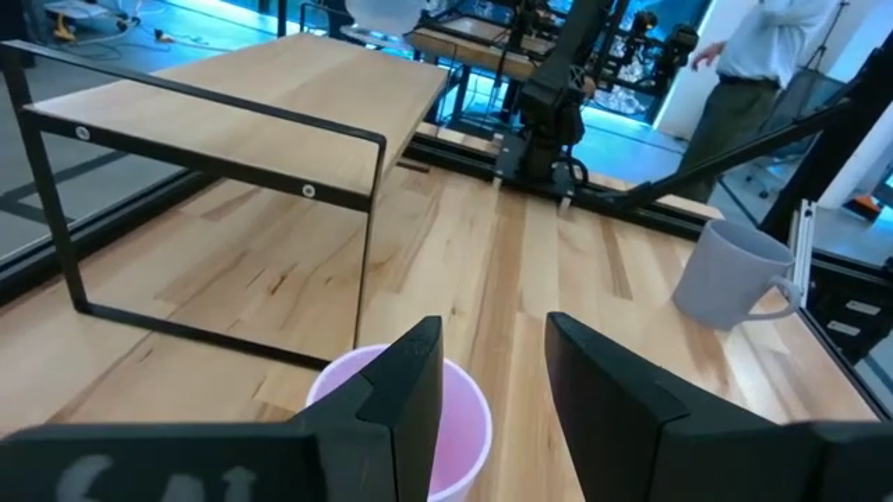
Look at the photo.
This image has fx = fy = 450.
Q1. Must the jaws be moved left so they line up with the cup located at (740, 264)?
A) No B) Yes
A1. A)

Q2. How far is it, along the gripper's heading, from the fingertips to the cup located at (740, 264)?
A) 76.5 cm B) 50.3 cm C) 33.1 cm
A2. C)

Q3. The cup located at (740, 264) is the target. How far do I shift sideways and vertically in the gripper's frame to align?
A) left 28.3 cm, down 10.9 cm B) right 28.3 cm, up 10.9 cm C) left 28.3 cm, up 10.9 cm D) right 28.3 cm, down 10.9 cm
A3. D)

